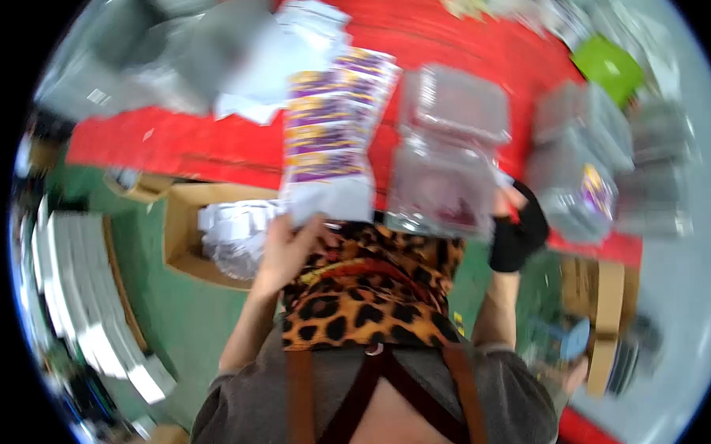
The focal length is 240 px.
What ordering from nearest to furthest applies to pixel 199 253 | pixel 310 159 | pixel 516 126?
pixel 310 159
pixel 516 126
pixel 199 253

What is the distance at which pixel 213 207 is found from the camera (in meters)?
1.20

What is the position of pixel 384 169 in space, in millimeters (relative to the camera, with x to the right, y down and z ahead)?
(49, -92, 413)

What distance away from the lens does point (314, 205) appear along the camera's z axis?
0.32 metres

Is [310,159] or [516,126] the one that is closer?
[310,159]

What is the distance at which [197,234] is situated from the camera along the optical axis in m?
1.23

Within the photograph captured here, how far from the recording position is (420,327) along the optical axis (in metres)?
0.25

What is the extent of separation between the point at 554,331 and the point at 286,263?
7.647 ft

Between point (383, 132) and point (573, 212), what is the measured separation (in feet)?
1.28

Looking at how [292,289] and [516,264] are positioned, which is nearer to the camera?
[516,264]

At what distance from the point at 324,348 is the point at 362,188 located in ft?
0.66

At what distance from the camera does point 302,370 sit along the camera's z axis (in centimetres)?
19.1

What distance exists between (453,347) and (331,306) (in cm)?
15.6

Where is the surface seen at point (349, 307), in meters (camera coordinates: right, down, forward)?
(-0.008, 0.104, 0.282)

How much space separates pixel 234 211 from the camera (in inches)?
47.70

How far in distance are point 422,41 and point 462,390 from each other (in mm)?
626

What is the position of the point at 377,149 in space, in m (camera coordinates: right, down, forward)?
(0.039, -0.131, 0.421)

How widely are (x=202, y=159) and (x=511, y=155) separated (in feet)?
2.11

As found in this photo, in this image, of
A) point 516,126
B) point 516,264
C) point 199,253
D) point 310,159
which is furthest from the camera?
point 199,253

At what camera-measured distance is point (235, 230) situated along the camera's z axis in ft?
4.11

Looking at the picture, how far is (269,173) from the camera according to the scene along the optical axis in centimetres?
41.4

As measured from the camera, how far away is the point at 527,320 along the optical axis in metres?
1.48
